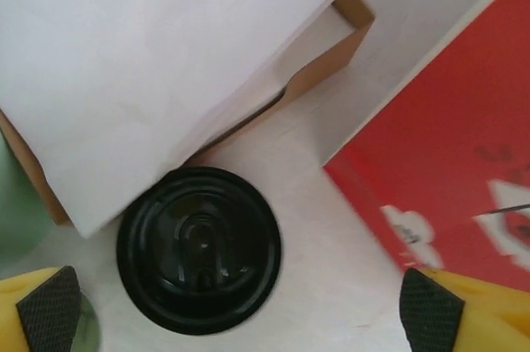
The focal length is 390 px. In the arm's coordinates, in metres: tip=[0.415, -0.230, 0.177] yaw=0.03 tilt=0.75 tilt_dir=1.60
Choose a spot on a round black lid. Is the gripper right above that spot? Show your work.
Round black lid: at (198, 264)
Spot straight below the gripper: (240, 272)
Gap right in the image ~ -0.024 m
Gap up in the image ~ 0.006 m
Image right, in the arm's axes = (cos(yaw), sin(yaw)) = (cos(0.03), sin(0.03)) = (1.000, 0.030)
Image up, in the arm's axes = (-sin(yaw), cos(yaw)) = (-0.030, 1.000)
Move = gap right * image right + gap up * image up = -0.024 * (1.000, 0.030) + 0.006 * (-0.030, 1.000) = (-0.024, 0.005) m
New position = tip + move = (0.415, -0.230) + (-0.024, 0.005) = (0.391, -0.225) m
Length of the move = sqrt((-0.024)**2 + 0.005**2) = 0.025 m
Lined up (within 0.02 m)? 0.025 >= 0.02, so no
